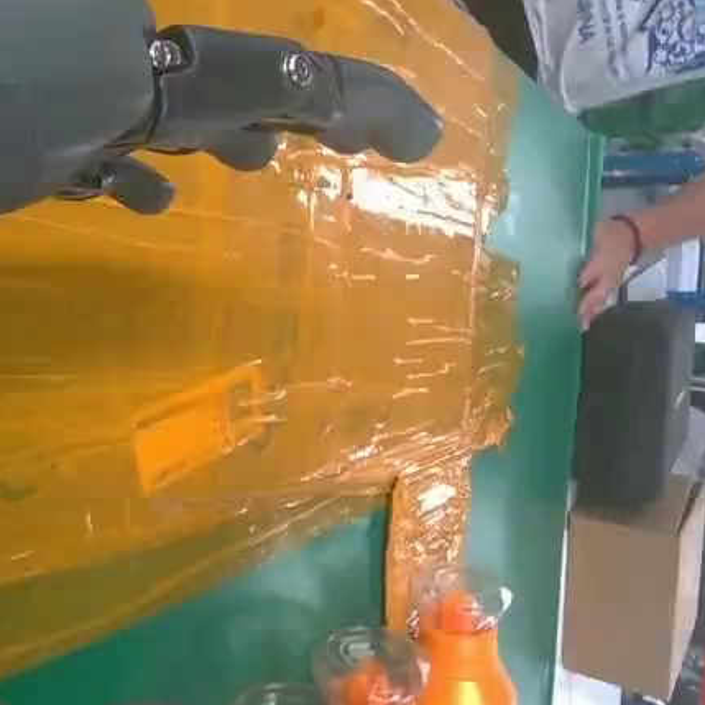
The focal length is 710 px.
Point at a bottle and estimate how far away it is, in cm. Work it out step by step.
Pixel: (368, 676)
Edges: (316, 680), (421, 680)
Apparent span = 421 - 316 = 105 px
True span ≈ 5.7 cm
Depth = focal length * true span / apparent span = 710 * 5.7 / 105 = 38.5 cm
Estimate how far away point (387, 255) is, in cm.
42.1
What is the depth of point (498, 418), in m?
0.601
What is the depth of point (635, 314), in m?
0.811
